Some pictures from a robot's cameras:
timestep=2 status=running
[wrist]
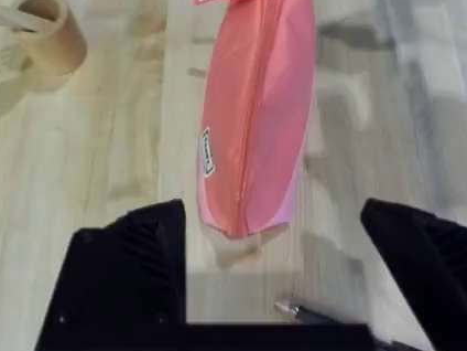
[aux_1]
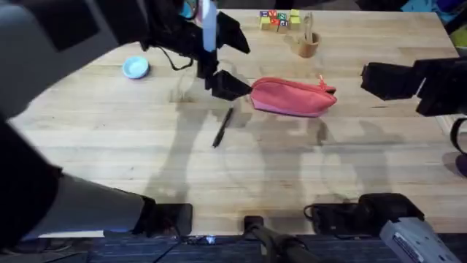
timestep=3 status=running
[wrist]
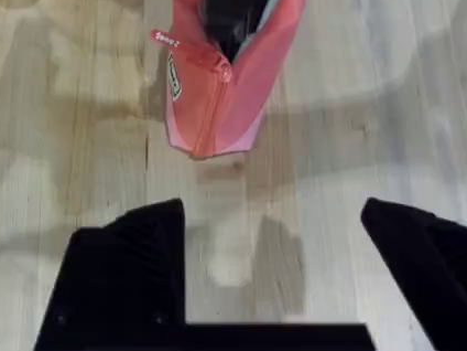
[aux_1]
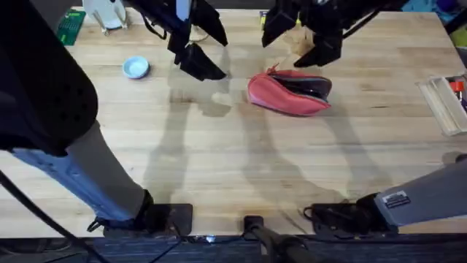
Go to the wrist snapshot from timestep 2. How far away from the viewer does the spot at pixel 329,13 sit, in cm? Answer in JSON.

{"estimate_cm": 43.0}

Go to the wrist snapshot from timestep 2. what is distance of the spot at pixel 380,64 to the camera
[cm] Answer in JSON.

{"estimate_cm": 40.9}

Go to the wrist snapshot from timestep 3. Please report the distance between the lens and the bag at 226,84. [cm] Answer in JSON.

{"estimate_cm": 29.2}

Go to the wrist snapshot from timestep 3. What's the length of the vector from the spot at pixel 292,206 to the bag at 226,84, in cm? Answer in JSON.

{"estimate_cm": 14.0}

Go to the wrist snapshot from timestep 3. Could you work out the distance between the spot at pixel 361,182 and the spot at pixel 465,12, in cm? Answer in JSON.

{"estimate_cm": 23.2}

